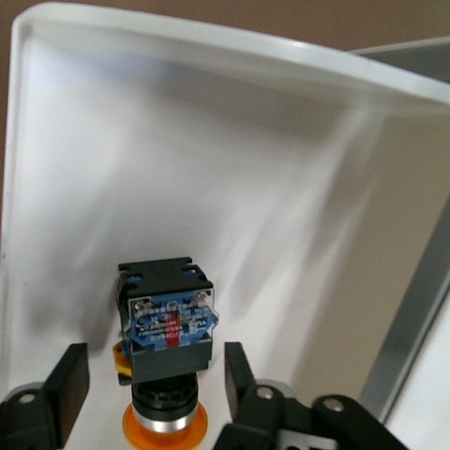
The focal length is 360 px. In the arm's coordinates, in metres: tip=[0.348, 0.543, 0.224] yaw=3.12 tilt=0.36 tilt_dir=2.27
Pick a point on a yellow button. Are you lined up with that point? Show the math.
Yellow button: at (165, 356)
Going straight down, the gripper lands at: (155, 358)
Gap right in the image ≈ 0.003 m
Gap up in the image ≈ 0.009 m
Image right, in the arm's axes = (cos(yaw), sin(yaw)) = (cos(3.12), sin(3.12)) = (-1.000, 0.022)
Image up, in the arm's axes = (-sin(yaw), cos(yaw)) = (-0.022, -1.000)
Move = gap right × image right + gap up × image up = 0.003 × (-1.000, 0.022) + 0.009 × (-0.022, -1.000) = (-0.003, -0.009) m
New position = tip + move = (0.348, 0.543) + (-0.003, -0.009) = (0.345, 0.534) m
Distance to move = √((-0.003)² + (-0.009)²) = 0.009 m
Lined up (within 0.02 m)? 0.009 < 0.02, so yes
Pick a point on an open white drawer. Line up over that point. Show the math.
Open white drawer: at (66, 141)
Going straight down, the gripper lands at: (155, 358)
Gap right in the image ≈ -0.028 m
Gap up in the image ≈ 0.095 m
Image right, in the arm's axes = (cos(yaw), sin(yaw)) = (cos(3.12), sin(3.12)) = (-1.000, 0.022)
Image up, in the arm's axes = (-sin(yaw), cos(yaw)) = (-0.022, -1.000)
Move = gap right × image right + gap up × image up = -0.028 × (-1.000, 0.022) + 0.095 × (-0.022, -1.000) = (0.026, -0.096) m
New position = tip + move = (0.348, 0.543) + (0.026, -0.096) = (0.374, 0.447) m
Distance to move = √(0.026² + (-0.096)²) = 0.099 m
Lined up before moving (within 0.02 m)? 0.099 ≥ 0.02, so no
